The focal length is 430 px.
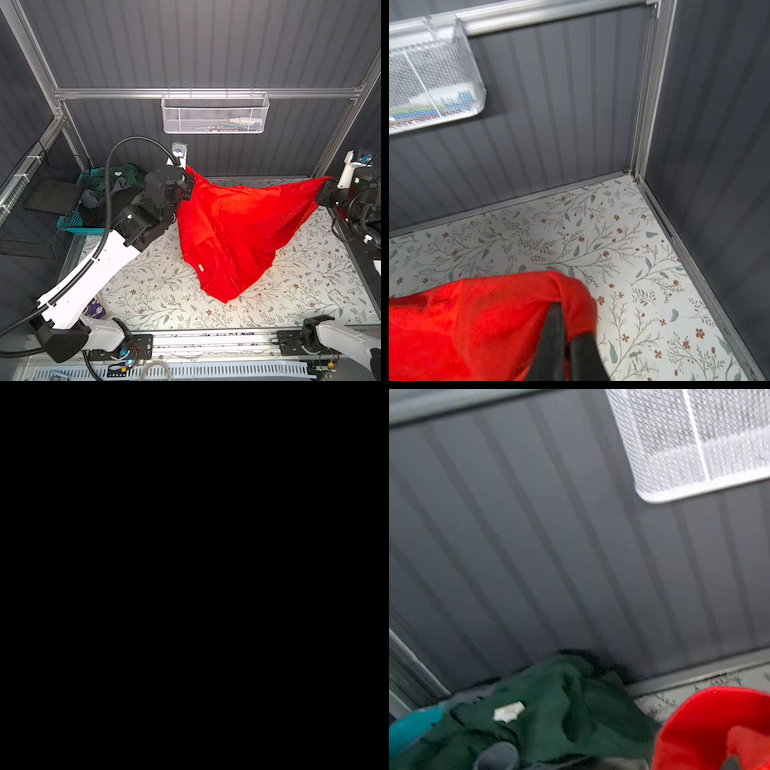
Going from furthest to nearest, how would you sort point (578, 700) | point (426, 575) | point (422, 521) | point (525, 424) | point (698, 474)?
point (426, 575) > point (422, 521) > point (578, 700) > point (525, 424) > point (698, 474)

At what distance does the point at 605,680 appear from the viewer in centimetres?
64.5

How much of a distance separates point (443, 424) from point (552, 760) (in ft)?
1.14

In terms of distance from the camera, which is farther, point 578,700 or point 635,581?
point 635,581

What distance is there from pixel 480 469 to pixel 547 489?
0.07 meters

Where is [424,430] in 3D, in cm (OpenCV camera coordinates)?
(-14.9, -14.9, 52.9)

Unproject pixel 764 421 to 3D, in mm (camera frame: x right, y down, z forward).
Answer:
(150, -125, 327)

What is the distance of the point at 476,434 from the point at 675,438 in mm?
252

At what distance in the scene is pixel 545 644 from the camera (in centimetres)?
71.0

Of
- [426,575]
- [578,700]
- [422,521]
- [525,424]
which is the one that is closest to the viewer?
[525,424]

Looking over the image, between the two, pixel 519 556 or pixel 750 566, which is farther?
pixel 519 556

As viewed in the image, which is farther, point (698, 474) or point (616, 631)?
point (616, 631)

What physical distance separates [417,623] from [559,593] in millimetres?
195

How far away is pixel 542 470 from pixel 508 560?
0.449ft

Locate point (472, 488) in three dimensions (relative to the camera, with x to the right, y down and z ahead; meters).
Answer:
(-0.111, -0.100, 0.562)

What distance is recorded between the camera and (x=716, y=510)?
1.715 feet

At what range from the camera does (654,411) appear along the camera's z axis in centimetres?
33.6

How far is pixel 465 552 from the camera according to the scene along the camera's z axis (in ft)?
2.04

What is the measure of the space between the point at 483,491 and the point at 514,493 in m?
0.03

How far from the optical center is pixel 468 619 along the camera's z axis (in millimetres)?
695

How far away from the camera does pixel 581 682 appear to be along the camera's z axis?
599 millimetres

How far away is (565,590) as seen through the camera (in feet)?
2.10

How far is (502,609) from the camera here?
2.218 feet
